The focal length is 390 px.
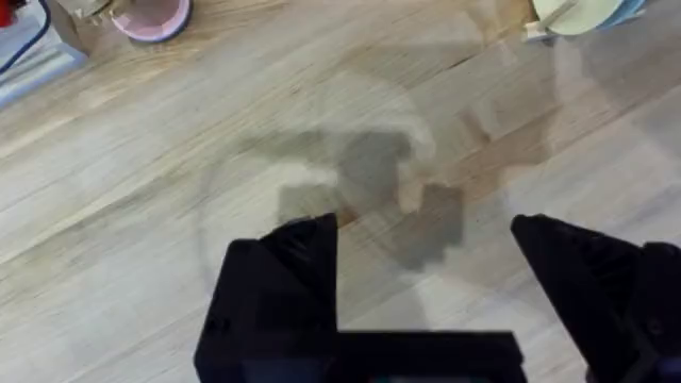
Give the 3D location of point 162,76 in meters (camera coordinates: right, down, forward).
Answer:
(-0.178, -0.121, 0.394)

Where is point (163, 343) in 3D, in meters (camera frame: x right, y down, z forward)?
(-0.179, 0.152, 0.399)

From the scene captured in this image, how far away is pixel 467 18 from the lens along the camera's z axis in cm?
40.8

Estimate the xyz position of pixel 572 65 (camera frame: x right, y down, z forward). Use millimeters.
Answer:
(253, -139, 415)

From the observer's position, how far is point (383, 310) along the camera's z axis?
41.0 centimetres

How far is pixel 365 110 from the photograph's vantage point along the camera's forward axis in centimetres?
40.5

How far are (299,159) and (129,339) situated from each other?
0.26m

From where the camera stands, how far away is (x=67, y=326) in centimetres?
39.4

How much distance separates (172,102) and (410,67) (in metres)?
0.25

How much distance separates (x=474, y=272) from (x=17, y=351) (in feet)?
1.56

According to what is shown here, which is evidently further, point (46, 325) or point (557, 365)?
point (557, 365)

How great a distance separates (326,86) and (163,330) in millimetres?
303

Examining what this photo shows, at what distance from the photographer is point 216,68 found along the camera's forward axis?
397 mm

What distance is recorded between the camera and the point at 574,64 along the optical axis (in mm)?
415

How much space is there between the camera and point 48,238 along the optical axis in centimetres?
39.2

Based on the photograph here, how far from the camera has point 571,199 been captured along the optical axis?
1.371ft

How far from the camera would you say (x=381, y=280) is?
0.41 m

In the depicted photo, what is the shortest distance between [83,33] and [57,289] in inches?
10.25

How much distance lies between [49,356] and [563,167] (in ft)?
1.87
